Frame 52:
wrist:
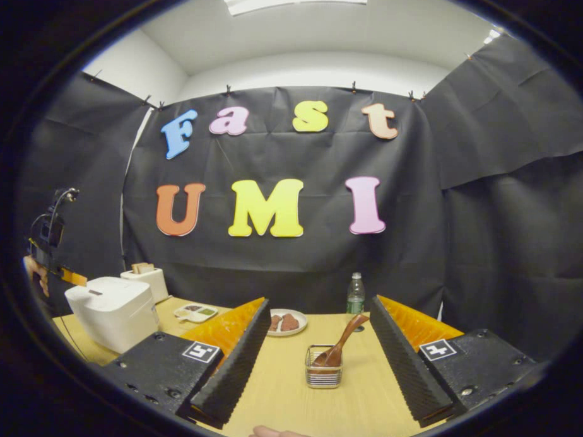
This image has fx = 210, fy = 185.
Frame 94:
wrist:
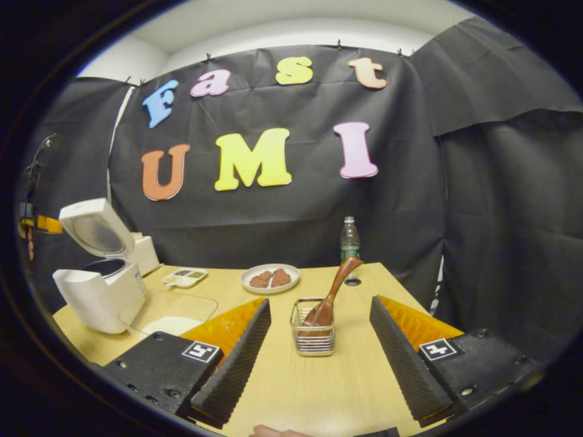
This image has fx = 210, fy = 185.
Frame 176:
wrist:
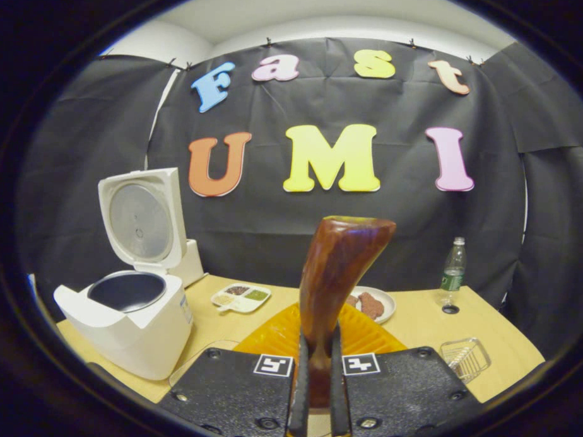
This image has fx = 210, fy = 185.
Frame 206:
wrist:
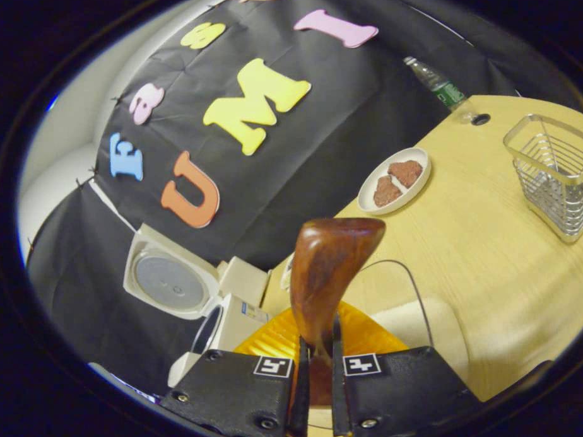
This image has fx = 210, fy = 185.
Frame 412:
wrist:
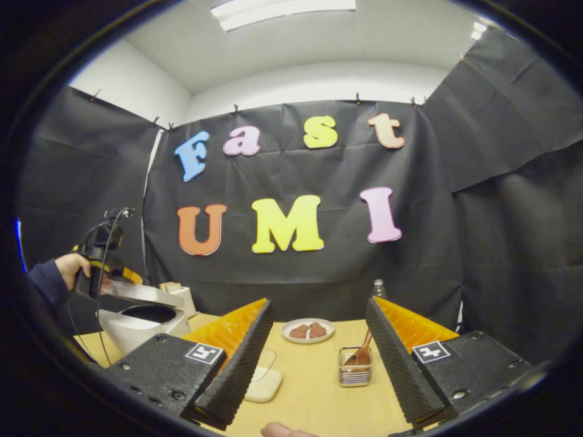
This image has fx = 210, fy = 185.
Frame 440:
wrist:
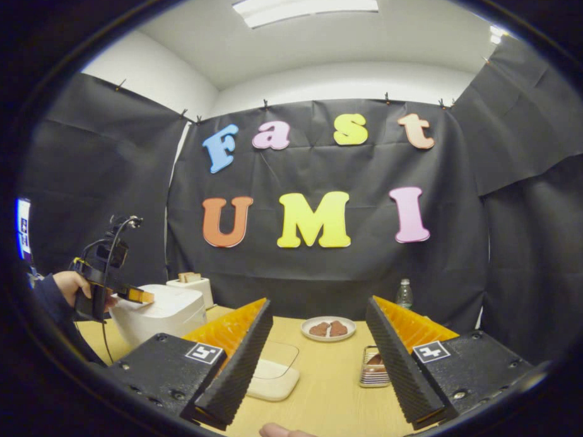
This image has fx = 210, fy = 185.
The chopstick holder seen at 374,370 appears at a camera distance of 0.261 metres.
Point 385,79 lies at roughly 1.281 metres from the camera.
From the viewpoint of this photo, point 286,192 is 1.059 metres away.
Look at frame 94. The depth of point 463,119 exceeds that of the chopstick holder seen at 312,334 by 0.252 metres.
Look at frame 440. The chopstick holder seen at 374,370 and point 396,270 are 0.636 metres apart.
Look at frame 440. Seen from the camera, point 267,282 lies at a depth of 0.944 metres.
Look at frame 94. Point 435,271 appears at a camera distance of 0.816 metres.
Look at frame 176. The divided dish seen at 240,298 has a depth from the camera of 0.554 metres.
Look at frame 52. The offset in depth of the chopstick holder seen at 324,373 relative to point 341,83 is -0.884 metres.
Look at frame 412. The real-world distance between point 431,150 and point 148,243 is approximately 1.724 metres.
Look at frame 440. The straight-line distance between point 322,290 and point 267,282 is 0.271 metres.
